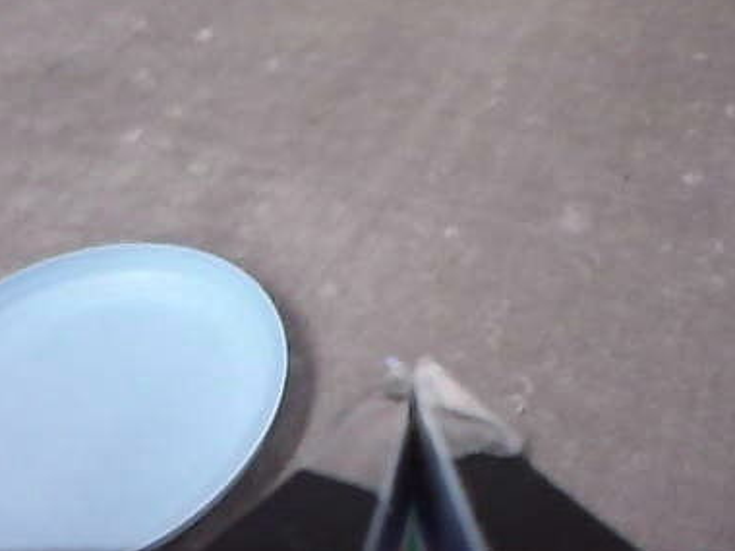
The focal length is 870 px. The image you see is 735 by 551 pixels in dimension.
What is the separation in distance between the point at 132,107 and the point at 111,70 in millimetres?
63

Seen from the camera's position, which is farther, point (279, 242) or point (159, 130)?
point (159, 130)

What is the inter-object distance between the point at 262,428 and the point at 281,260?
0.433 ft

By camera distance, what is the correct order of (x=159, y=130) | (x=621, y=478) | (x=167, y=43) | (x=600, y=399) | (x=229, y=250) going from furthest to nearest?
(x=167, y=43) > (x=159, y=130) > (x=229, y=250) > (x=600, y=399) > (x=621, y=478)

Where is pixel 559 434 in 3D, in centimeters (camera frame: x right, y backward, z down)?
(9.3, -42.2, 7.6)

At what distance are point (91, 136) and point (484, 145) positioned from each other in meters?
0.282

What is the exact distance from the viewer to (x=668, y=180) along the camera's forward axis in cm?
54.5

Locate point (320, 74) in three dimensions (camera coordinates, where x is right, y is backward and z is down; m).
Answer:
(-0.037, -0.669, -0.156)

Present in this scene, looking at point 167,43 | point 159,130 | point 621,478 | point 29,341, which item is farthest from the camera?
point 167,43

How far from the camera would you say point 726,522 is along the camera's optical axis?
38.3 cm

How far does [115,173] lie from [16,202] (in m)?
0.064

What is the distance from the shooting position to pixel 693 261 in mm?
493

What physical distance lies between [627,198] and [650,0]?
0.852 ft

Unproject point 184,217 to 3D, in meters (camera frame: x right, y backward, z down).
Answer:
(-0.117, -0.563, -0.037)

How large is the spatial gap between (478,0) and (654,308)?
370 mm

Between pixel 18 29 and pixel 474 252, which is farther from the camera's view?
pixel 18 29

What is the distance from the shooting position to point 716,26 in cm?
67.0

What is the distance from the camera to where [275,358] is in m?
0.449

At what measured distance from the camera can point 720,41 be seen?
0.653 meters

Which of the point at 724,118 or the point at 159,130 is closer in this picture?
the point at 724,118

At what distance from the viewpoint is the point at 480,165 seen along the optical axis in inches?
22.57

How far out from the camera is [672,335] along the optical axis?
1.498 ft

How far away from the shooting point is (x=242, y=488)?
1.380ft
